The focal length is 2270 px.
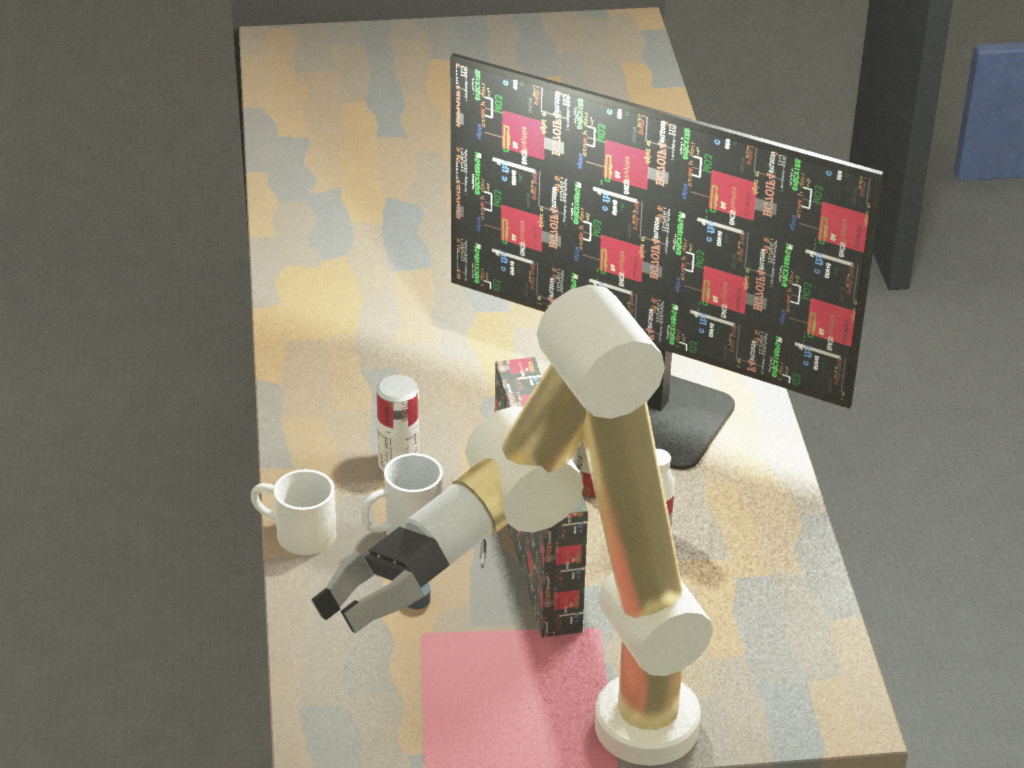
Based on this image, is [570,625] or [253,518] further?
[253,518]

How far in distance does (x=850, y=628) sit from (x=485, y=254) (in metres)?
0.698

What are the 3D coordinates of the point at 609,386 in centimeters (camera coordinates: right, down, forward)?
(9.3, 0.2, 217.1)

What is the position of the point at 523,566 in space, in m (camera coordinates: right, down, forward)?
(0.014, 0.223, 2.776)

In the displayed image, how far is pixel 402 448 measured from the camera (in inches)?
113.96

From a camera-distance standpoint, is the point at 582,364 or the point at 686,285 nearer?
the point at 582,364

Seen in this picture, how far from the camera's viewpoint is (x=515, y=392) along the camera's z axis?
2758 mm

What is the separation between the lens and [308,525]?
2784 mm

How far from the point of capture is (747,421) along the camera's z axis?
3.028 meters

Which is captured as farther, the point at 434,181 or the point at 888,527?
the point at 888,527

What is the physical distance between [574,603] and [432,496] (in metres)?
0.233

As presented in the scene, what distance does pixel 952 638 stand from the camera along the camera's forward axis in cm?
382.7

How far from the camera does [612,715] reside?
8.410ft

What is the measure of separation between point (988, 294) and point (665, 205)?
1939 millimetres

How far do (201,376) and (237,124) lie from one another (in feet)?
2.945

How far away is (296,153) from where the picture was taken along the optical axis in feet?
11.550

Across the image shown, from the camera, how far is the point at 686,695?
2589 millimetres
